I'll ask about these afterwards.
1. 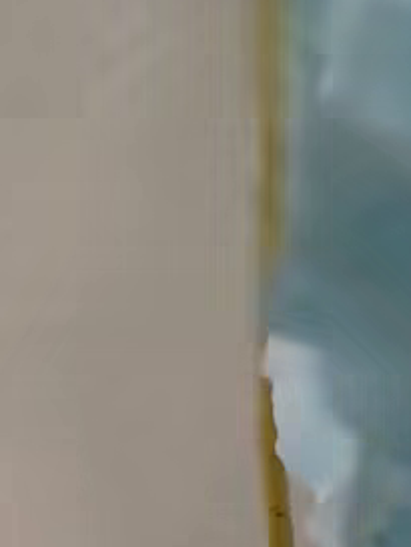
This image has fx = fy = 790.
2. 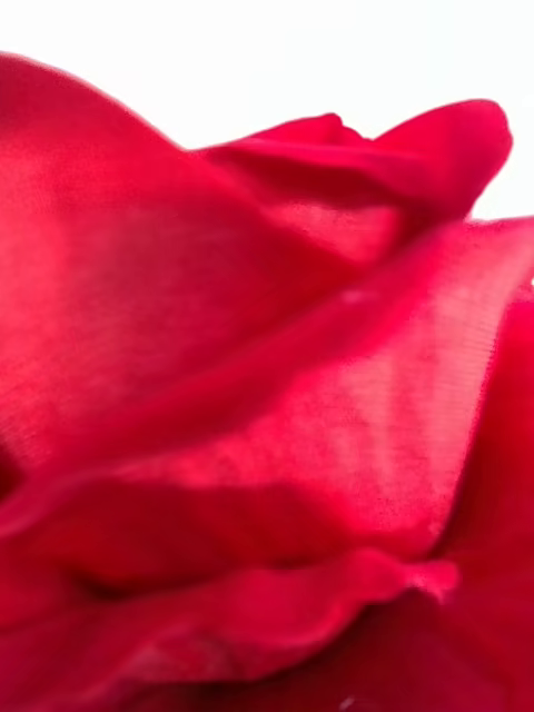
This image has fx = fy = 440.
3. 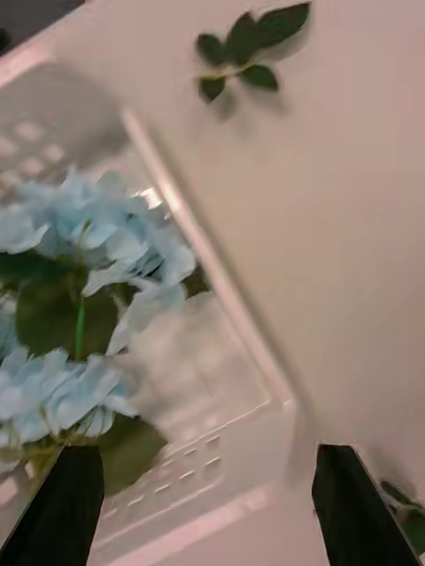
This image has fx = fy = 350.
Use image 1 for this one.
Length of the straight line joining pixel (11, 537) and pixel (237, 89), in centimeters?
6.5 cm

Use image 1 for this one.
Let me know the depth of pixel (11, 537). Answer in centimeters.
10.7 cm

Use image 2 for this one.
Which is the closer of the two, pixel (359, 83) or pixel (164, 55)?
pixel (164, 55)

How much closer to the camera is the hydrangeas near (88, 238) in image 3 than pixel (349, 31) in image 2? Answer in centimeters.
4.6 cm

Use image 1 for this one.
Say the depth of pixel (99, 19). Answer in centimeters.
9.6 cm

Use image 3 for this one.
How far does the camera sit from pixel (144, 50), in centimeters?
36.5 cm

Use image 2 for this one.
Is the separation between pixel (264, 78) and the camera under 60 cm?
yes

